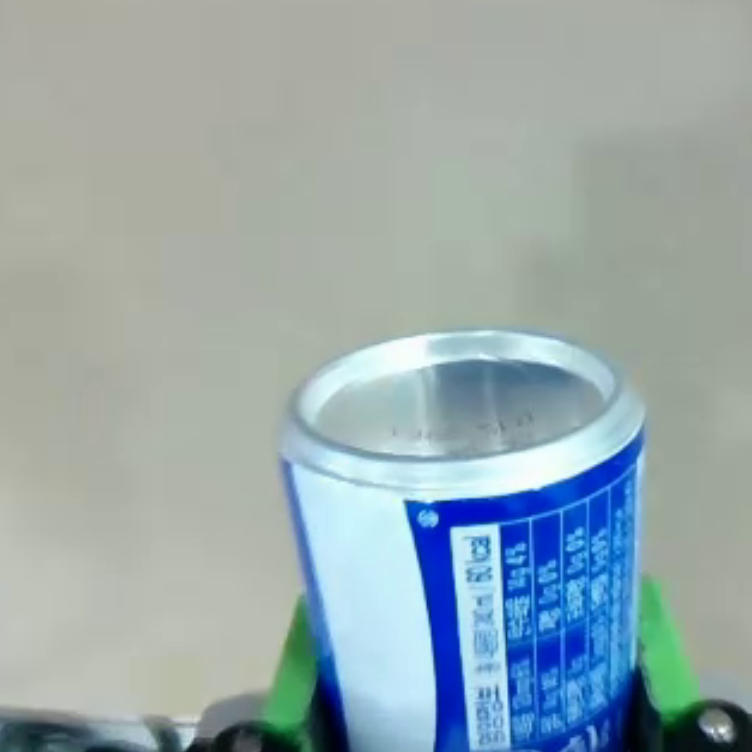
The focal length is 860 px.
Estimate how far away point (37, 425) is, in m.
0.393
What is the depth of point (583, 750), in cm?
11.1
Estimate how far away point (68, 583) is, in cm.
42.3
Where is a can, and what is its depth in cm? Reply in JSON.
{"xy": [463, 468], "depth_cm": 9.6}
